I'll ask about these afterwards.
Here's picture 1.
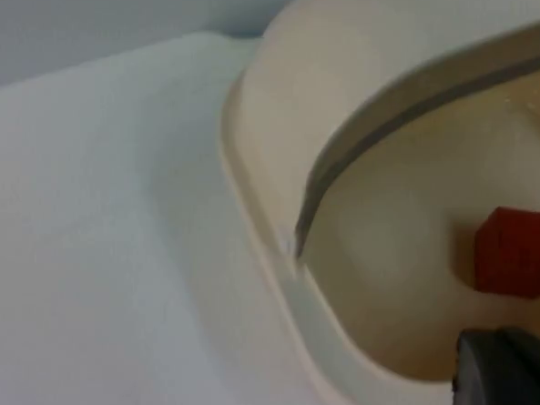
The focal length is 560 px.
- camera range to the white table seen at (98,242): 46.7 cm
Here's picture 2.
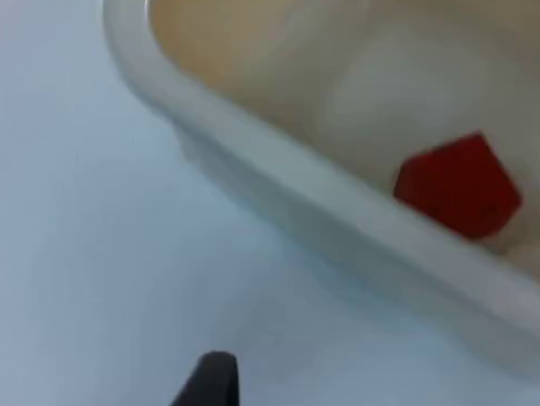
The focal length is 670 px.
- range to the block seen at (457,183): 38.0 cm
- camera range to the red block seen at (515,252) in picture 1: 40.6 cm
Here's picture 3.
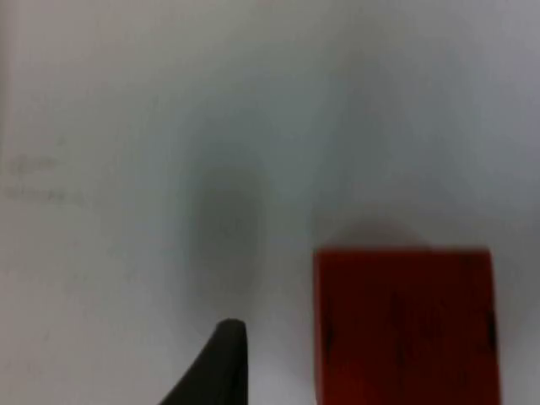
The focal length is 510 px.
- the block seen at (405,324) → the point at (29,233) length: 15.2 cm
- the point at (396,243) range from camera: 20.3 cm
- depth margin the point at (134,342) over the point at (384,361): 5.7 cm
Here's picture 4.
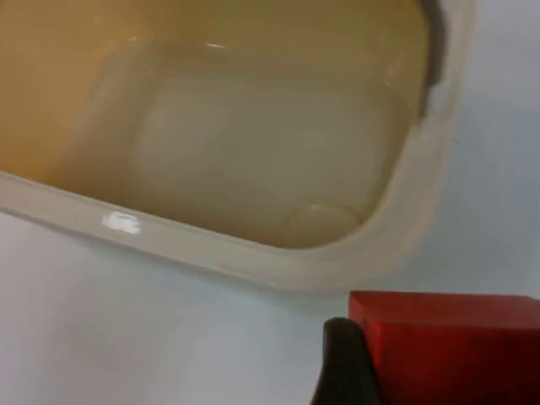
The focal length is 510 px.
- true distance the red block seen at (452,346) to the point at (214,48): 45.1 cm
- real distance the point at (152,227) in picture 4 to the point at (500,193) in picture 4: 28.2 cm
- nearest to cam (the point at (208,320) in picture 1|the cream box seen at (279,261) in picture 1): The cream box seen at (279,261) in picture 1
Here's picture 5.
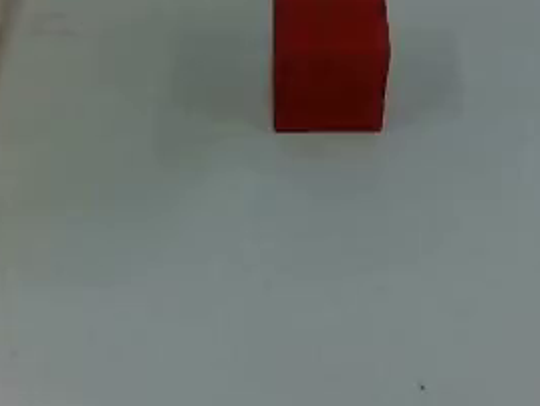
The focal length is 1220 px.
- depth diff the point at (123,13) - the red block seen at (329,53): 9.7 cm
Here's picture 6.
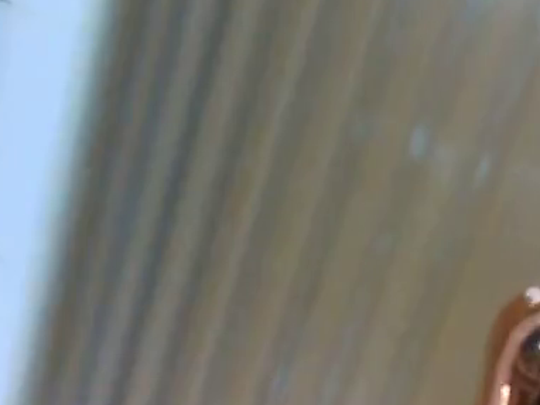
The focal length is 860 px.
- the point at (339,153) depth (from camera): 38.9 cm
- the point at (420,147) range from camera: 38.0 cm
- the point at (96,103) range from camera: 46.5 cm
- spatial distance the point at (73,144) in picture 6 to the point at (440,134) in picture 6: 20.8 cm
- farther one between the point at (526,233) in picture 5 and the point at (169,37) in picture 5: The point at (169,37) in picture 5
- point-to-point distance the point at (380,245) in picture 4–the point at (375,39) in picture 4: 23.5 cm
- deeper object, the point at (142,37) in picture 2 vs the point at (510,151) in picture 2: The point at (510,151) in picture 2
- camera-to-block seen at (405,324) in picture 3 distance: 14.7 cm
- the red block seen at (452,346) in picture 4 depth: 10.5 cm
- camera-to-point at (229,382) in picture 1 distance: 41.3 cm
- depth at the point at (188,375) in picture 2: 40.4 cm
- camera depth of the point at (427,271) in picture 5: 51.1 cm
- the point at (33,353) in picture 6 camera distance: 50.2 cm
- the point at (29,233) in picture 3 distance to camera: 21.0 cm
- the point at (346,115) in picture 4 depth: 46.1 cm
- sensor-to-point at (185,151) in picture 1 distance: 51.1 cm
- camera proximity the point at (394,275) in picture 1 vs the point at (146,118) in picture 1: The point at (394,275) in picture 1
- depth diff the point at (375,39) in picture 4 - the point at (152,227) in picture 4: 13.9 cm
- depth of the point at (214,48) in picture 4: 50.4 cm
